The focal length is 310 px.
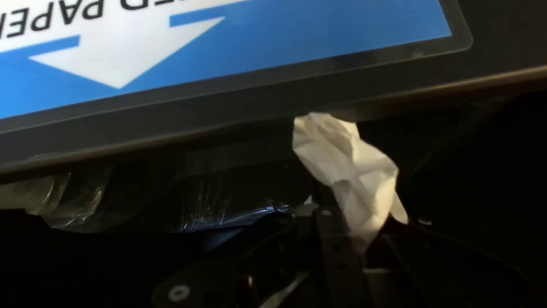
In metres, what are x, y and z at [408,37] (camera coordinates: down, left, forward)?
(-0.048, -0.053, 0.125)

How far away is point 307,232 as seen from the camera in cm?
12.2

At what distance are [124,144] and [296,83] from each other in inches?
2.95

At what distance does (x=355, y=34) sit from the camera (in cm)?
12.8

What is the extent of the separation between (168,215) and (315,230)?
0.402 m

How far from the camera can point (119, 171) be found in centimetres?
34.8

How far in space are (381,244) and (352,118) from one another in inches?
2.04

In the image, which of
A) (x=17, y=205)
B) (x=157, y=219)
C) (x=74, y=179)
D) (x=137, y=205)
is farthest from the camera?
(x=157, y=219)

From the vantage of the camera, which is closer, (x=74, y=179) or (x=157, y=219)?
(x=74, y=179)

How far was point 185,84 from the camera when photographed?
5.17 inches

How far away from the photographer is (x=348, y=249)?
97 millimetres

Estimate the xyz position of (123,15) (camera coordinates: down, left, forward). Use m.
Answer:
(-0.066, 0.071, 0.147)

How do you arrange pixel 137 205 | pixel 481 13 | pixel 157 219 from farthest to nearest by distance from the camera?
1. pixel 157 219
2. pixel 137 205
3. pixel 481 13

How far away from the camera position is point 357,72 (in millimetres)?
124

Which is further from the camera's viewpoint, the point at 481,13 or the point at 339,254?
the point at 481,13

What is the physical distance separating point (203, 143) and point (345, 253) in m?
0.075

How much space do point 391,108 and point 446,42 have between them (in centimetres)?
3.2

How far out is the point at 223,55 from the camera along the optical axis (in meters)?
0.133

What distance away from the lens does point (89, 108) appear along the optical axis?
13.4cm

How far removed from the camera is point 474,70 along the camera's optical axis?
0.119m

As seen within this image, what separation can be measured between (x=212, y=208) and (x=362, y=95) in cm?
42.7

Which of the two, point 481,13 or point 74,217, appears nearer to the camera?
point 481,13

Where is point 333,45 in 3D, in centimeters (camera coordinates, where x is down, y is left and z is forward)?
(-4.5, -2.4, 12.8)
